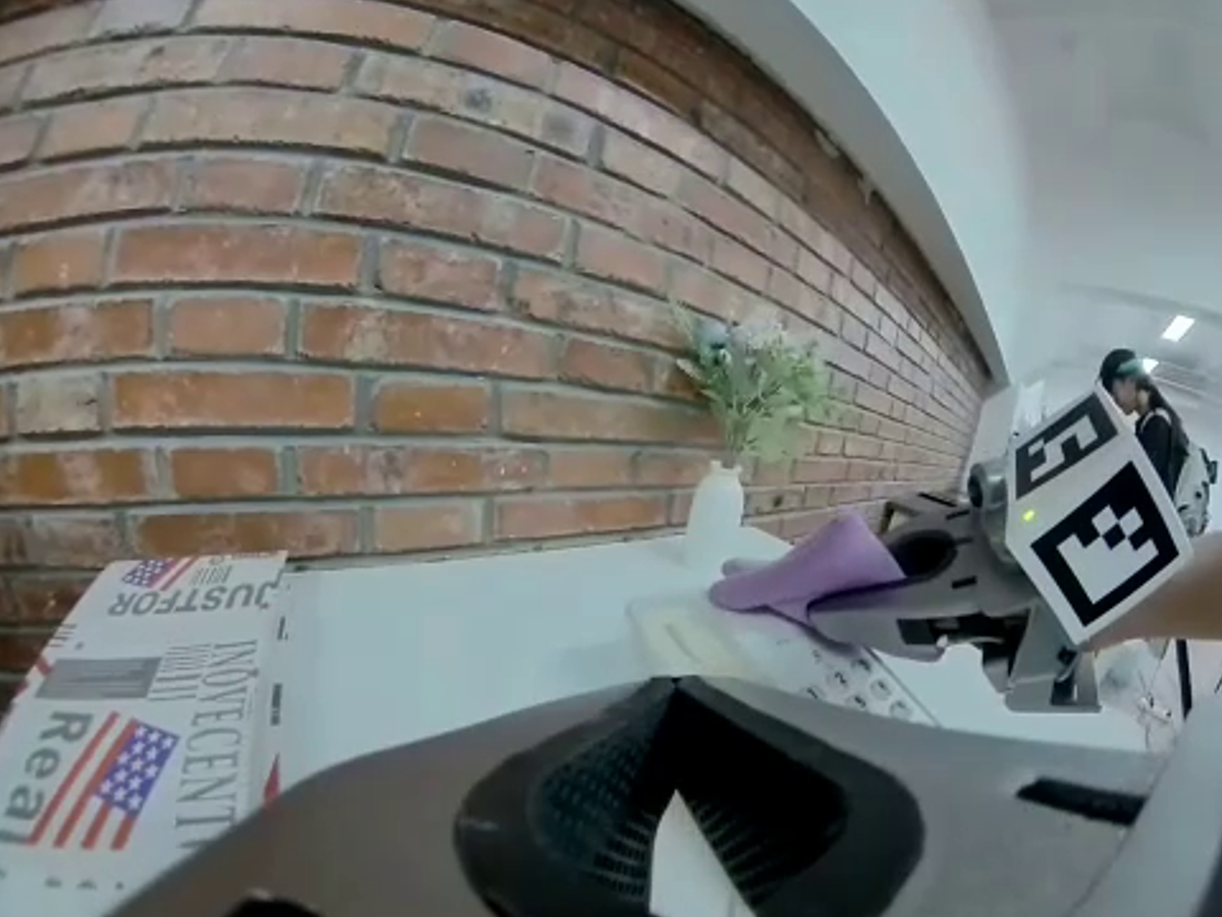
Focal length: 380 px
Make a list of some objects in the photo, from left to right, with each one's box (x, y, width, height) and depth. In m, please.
green plant: [677, 308, 153, 153]; 0.427 m
white vase: [685, 461, 58, 110]; 0.439 m

